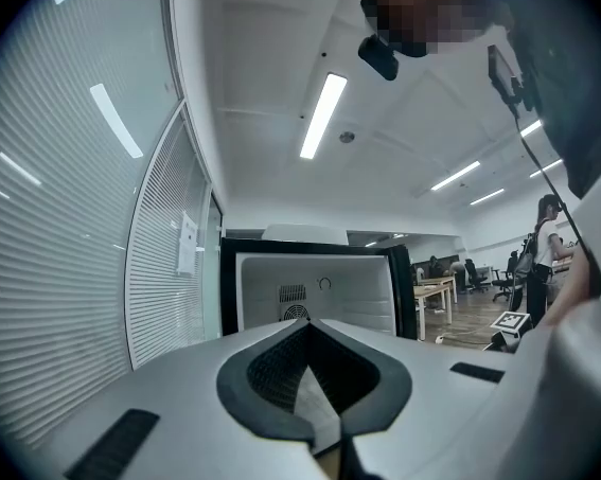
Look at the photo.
[request] How far does the spot at pixel <284, 305> lie from the point of view of this shot? Report lengths in m. Round it. Just the number.
[reply] 0.4
[request] Range to the spot at pixel <307, 145>? Report lengths in m. Round it. Just the number.
[reply] 2.0
[request] Please report the distance between the lens and the spot at pixel <333, 177>. Report lengths in m. Round it. Just the number.
[reply] 3.5
[request] What's the range from the camera to the spot at pixel <434, 314>? Report lengths in m. Round it. Just the number.
[reply] 2.8
[request] Now determine: the spot at pixel <403, 220> or the spot at pixel <348, 150>, which is farther from the camera?
[reply] spot at pixel <403, 220>
[request] How far do you reckon the spot at pixel <308, 176> is from the spot at pixel <434, 314>? Report lengths in m. Round it. Just the number.
[reply] 4.2
[request] the depth at the spot at pixel <308, 176>? Report lengths in m. Round it. Just the number.
[reply] 3.4
[request] What's the straight distance from the spot at pixel <284, 305> over to the spot at pixel <403, 220>? Report lengths in m. Round it. Just the number.
[reply] 4.4
